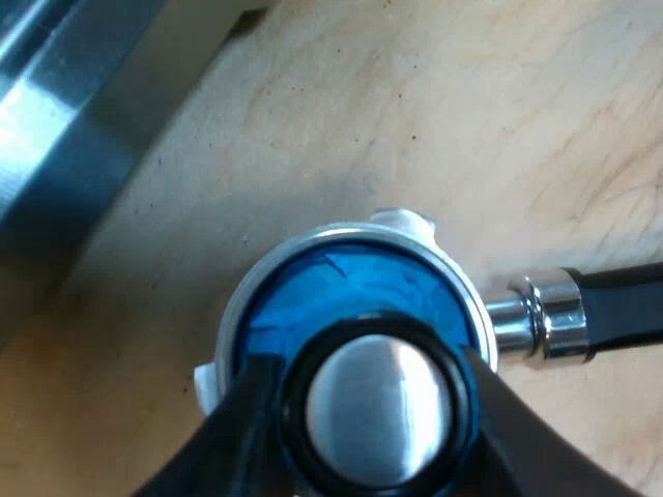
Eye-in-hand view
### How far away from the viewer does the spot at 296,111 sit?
I'd estimate 156 mm.

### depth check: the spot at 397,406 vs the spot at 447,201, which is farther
It's the spot at 447,201.

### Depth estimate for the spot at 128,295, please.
Maybe 148 mm.

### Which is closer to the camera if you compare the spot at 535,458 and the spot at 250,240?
The nearer one is the spot at 535,458.

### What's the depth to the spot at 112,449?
The spot at 112,449 sits about 146 mm away.

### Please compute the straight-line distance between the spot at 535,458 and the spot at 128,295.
Somewhere around 102 mm.

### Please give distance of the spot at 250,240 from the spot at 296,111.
My estimate is 34 mm.

